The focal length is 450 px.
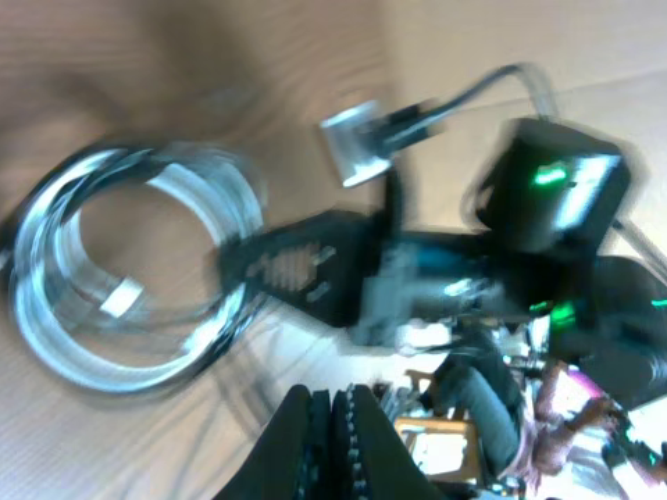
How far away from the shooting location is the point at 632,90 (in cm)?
72.1

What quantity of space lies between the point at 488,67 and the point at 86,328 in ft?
2.488

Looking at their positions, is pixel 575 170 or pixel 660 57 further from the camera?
pixel 660 57

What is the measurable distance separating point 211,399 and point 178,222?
145mm

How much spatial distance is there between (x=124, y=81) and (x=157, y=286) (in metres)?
0.143

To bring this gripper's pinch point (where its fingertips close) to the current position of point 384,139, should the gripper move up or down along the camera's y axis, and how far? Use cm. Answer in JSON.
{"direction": "up", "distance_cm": 9.2}

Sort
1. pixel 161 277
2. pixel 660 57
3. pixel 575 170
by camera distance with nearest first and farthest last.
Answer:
pixel 575 170 → pixel 161 277 → pixel 660 57

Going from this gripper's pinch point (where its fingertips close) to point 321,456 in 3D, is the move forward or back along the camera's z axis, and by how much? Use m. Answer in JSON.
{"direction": "back", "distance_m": 0.018}

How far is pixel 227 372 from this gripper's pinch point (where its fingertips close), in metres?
0.309

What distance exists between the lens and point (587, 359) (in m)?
0.246

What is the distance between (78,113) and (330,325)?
0.655 ft

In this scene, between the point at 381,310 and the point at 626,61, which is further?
the point at 626,61

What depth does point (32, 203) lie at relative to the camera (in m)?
0.246

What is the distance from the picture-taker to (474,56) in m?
0.787

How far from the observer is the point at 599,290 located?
0.245 metres

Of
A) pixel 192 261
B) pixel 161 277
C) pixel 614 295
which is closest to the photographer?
pixel 614 295

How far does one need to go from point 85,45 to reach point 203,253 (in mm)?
163

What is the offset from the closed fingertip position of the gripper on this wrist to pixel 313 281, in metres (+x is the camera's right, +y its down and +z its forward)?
(-0.010, -0.017, 0.156)

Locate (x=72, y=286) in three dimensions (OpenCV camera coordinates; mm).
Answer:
(-155, 22, 265)

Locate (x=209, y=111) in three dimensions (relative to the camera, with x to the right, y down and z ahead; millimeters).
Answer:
(-104, -115, 376)

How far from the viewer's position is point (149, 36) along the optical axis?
0.323m

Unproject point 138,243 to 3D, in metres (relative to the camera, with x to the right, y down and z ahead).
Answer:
(-0.134, -0.004, 0.307)

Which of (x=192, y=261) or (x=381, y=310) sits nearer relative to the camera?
(x=381, y=310)

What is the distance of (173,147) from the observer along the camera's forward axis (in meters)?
0.337

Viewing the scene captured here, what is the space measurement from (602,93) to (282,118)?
1.888ft

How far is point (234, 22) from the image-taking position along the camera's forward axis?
40.9 centimetres

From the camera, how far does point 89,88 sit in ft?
0.918
